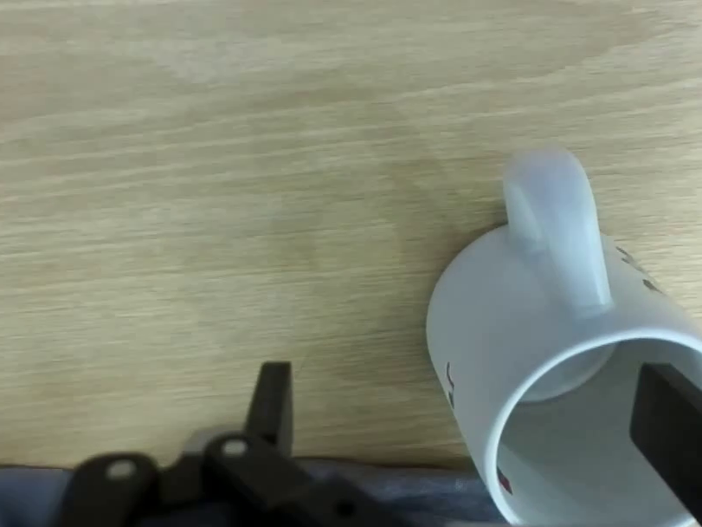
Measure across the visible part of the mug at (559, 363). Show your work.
Physical size ~ 13.1 cm
Endpoints: (468, 245), (685, 526)
Size in the image = sqrt((685 - 468)**2 + (526 - 245)**2) = 355 px
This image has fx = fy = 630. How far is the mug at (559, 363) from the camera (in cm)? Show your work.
Depth = focal length * physical size / size in the image = 630 * 13.1 / 355 = 23.2 cm
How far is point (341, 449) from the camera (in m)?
0.327
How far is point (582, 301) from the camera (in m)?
0.199
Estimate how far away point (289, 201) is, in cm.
27.4
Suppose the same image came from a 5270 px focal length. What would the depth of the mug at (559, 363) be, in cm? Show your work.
Depth = focal length * physical size / size in the image = 5270 * 13.1 / 355 = 194.5 cm
